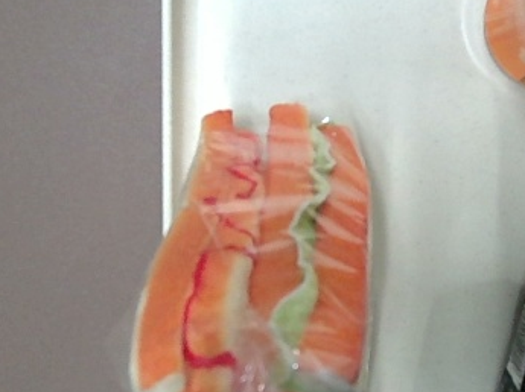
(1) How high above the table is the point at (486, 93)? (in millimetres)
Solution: 0
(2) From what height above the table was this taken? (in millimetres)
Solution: 220
